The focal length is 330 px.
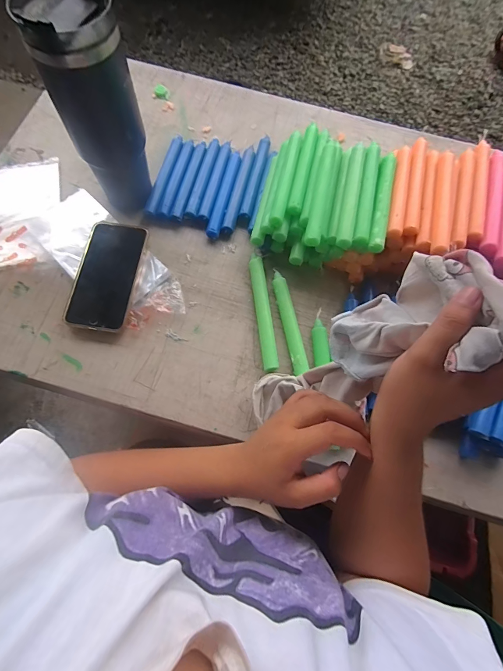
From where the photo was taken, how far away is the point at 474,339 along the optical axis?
0.209 meters

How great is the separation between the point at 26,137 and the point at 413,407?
65.9 cm

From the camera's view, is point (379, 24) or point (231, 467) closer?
point (231, 467)

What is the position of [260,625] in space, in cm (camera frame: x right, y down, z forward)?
(0.6, 18.5, 21.2)

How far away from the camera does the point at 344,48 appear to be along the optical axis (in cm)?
167.0

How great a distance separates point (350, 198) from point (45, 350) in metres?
0.434

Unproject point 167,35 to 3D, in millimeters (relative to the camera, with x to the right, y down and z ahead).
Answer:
(-425, -1498, 1662)

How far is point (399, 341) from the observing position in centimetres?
25.9

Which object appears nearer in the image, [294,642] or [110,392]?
[294,642]

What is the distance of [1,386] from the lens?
1.036 m

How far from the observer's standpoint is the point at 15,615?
0.171 m

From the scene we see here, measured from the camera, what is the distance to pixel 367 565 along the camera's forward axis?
0.314m

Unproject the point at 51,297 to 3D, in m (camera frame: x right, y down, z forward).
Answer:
(-0.268, -0.051, 0.436)

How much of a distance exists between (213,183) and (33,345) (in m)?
0.339

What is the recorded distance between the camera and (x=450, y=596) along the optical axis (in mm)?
717

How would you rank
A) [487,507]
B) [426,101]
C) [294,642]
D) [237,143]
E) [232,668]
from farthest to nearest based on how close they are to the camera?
[426,101]
[237,143]
[487,507]
[294,642]
[232,668]

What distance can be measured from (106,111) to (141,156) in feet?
0.225

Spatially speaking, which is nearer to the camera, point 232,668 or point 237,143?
point 232,668

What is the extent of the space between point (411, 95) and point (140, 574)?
6.756 feet

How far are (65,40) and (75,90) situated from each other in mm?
54

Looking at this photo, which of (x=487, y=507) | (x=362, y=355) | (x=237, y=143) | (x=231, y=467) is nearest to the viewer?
(x=362, y=355)

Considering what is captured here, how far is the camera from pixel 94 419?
1.036m

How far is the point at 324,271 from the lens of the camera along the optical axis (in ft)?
1.576
